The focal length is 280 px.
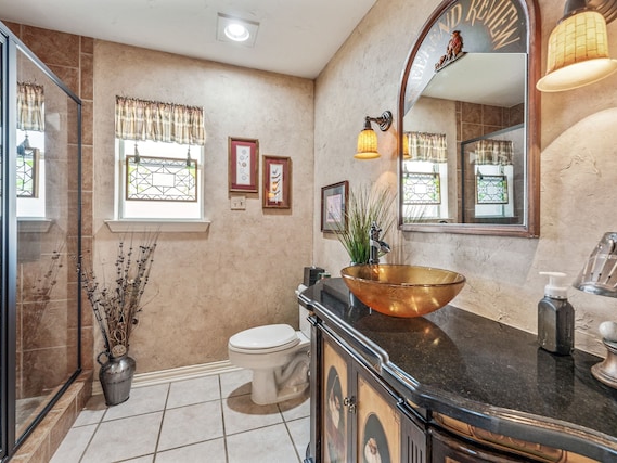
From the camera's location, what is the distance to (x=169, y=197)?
2.23 meters

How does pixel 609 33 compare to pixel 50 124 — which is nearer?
pixel 609 33

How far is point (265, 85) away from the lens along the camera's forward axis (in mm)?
2450

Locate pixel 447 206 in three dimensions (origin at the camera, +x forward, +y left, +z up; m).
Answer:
(1.20, -0.58, 0.11)

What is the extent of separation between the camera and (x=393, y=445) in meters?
0.75

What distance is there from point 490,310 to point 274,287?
1.77 meters

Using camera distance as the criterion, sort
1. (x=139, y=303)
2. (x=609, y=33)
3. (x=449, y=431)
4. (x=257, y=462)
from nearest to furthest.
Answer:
(x=449, y=431)
(x=609, y=33)
(x=257, y=462)
(x=139, y=303)

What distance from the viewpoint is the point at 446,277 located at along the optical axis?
1.09 meters

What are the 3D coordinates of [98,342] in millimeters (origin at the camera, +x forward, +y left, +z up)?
(2059, 1574, -827)

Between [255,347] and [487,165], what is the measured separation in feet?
5.13

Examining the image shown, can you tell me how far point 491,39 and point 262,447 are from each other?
2.15 m

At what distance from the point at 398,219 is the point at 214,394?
1.80 m

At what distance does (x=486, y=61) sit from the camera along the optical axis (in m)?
1.04

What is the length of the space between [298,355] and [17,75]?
7.67ft

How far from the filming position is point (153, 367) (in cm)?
217

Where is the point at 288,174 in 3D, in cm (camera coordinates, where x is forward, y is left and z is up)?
(253, 18, 52)

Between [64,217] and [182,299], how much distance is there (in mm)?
992

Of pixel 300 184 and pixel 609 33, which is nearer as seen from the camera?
pixel 609 33

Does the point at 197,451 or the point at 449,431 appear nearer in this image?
the point at 449,431

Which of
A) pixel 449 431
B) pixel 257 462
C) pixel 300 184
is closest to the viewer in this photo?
pixel 449 431

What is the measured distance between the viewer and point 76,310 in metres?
1.98

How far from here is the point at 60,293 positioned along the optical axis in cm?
189

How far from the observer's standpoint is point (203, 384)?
2157 mm
